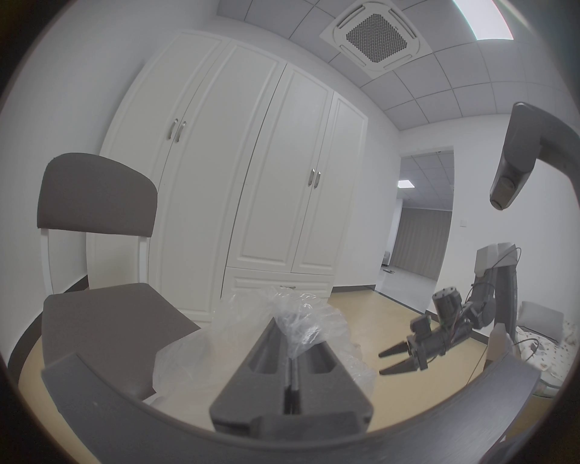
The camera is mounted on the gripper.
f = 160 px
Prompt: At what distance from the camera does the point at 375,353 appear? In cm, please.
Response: approx. 86 cm

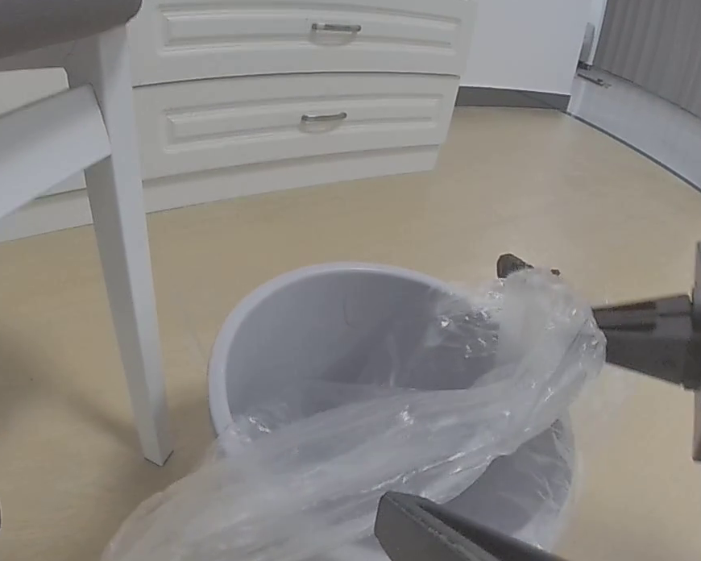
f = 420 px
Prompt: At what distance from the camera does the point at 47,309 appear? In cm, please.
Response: approx. 51 cm

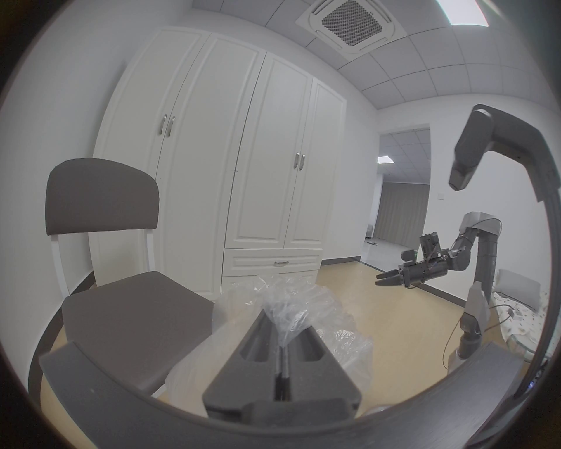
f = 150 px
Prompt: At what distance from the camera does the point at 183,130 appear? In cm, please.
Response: approx. 60 cm

